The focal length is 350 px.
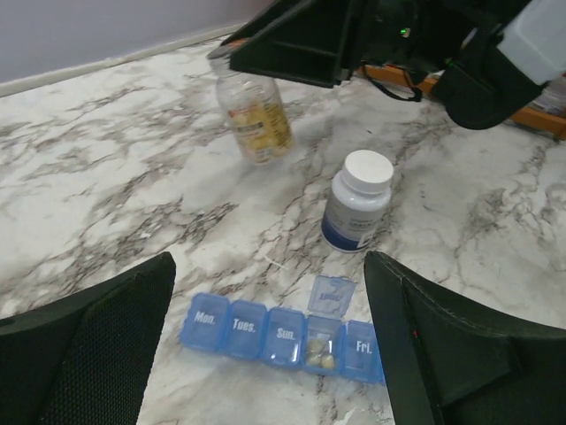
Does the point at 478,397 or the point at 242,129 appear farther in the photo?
the point at 242,129

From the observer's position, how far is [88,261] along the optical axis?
11.55 inches

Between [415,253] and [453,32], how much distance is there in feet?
0.65

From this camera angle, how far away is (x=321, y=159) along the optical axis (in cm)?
40.5

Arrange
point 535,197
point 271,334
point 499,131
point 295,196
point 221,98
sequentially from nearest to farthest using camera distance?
1. point 271,334
2. point 221,98
3. point 295,196
4. point 535,197
5. point 499,131

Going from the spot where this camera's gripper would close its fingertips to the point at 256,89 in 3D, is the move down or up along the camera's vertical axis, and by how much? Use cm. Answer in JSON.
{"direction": "up", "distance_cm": 11.8}

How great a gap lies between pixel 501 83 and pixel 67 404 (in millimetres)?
342

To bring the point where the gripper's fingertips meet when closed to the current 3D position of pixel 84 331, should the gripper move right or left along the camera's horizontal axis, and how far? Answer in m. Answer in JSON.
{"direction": "left", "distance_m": 0.040}

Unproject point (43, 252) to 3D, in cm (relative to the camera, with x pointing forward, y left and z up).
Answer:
(29.5, 20.9, -3.1)

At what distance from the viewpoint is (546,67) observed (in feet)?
0.86

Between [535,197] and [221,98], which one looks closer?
[221,98]

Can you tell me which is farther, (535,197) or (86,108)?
(86,108)

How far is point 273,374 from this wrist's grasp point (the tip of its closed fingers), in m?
0.14

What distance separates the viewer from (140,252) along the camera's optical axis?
0.996 feet

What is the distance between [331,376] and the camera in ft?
0.82

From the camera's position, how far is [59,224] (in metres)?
0.32

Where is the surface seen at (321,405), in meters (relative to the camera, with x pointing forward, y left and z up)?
(0.238, -0.024, -0.130)

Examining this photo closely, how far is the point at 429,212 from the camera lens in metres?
0.36

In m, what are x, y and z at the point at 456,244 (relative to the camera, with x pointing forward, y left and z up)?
(0.340, -0.168, -0.027)

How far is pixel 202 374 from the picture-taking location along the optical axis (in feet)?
0.80

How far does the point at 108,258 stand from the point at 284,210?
0.17 meters

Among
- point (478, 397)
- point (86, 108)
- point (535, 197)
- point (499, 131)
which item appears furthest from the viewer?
point (499, 131)

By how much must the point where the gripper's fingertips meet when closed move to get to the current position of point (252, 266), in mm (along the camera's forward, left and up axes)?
(155, 22, -24)

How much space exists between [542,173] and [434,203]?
0.553 feet

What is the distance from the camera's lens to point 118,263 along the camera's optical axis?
0.29 meters

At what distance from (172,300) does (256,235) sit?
0.09 m

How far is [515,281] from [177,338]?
30.2 cm
